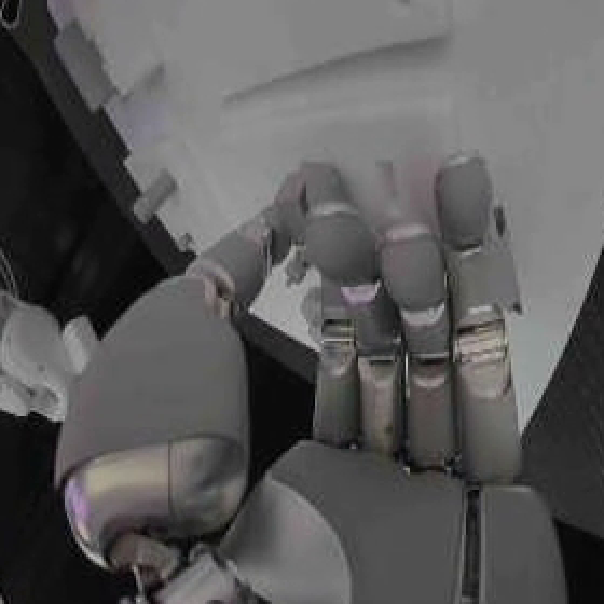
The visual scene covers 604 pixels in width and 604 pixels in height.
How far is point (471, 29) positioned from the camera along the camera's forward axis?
0.057 meters

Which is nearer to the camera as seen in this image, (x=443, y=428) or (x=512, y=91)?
(x=512, y=91)

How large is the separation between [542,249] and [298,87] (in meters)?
0.105

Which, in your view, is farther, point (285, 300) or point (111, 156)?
point (111, 156)

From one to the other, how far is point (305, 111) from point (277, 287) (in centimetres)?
16.6

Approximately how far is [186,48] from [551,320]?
0.202 m

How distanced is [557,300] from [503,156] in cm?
5.8

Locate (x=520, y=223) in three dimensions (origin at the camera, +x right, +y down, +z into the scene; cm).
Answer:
(7.7, -2.1, 8.5)

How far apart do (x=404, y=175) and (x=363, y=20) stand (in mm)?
44

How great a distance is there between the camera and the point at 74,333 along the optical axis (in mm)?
262

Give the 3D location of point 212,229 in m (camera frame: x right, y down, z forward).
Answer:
(-0.075, -0.048, 0.239)

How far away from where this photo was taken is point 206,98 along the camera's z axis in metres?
0.139

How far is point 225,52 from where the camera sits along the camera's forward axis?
10.0cm

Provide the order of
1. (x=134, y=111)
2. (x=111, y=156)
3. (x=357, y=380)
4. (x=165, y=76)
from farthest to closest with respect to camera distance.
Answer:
(x=111, y=156) → (x=134, y=111) → (x=165, y=76) → (x=357, y=380)

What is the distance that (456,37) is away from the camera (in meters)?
0.061

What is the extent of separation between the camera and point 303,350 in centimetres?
36.3

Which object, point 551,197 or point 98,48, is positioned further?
point 98,48

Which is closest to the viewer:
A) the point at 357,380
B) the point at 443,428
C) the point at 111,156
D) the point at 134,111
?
the point at 443,428

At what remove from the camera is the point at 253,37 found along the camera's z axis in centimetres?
8.9

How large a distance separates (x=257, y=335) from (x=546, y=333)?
1.307 ft

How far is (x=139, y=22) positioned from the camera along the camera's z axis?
11.7 cm

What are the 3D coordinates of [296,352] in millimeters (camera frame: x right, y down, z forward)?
(-7, 53, 389)

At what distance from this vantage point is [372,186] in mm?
107
